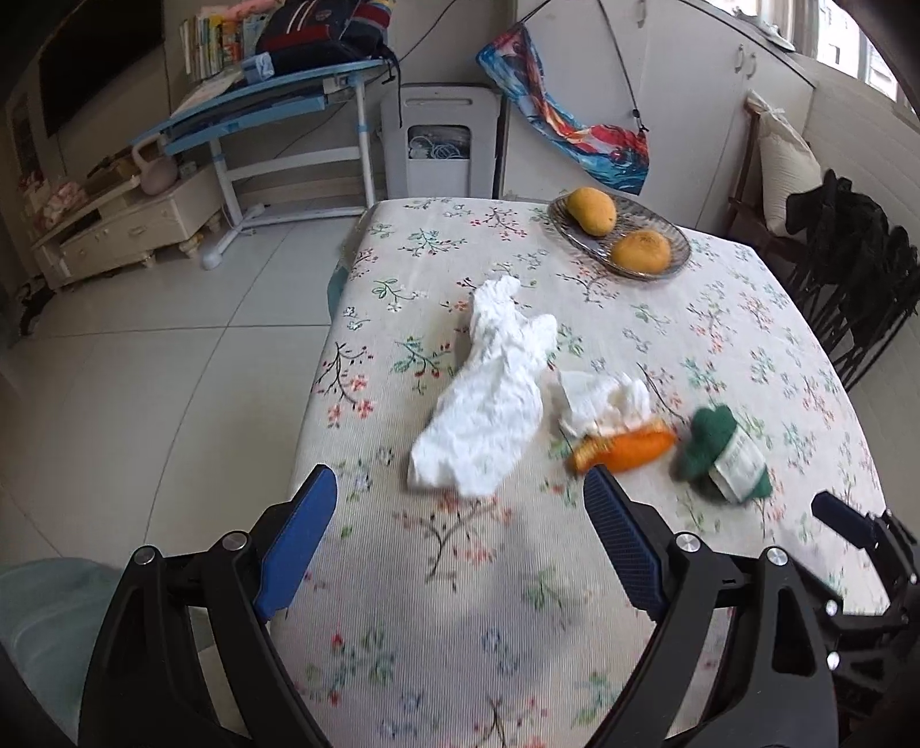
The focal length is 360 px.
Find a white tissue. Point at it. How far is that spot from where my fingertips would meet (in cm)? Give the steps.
Where the fingertips would meet: at (456, 466), depth ≈ 13.1 cm
White tissue: at (487, 416), depth ≈ 16.3 cm
Ahead = object depth − fingertip depth = 16.3 − 13.1 = 3.2 cm
Right of the fingertips ≈ 1.4 cm
Down from the fingertips ≈ -1.5 cm
Total distance = √(ahead² + right² + down²) = √(3.2² + 1.4² + (-1.5)²) = 3.8 cm
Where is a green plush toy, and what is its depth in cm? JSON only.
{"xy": [720, 453], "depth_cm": 14.9}
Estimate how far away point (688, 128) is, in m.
0.761
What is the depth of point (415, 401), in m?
0.191
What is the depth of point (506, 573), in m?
0.137
